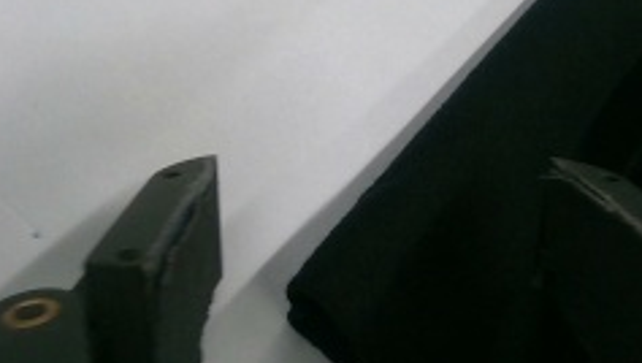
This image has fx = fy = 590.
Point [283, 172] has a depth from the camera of 12.6 centimeters.
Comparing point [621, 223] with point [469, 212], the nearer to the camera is point [621, 223].
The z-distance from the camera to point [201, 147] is 12.4 centimeters.
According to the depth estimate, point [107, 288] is 6.4 centimeters from the camera.
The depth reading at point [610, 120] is 14.2 centimeters.
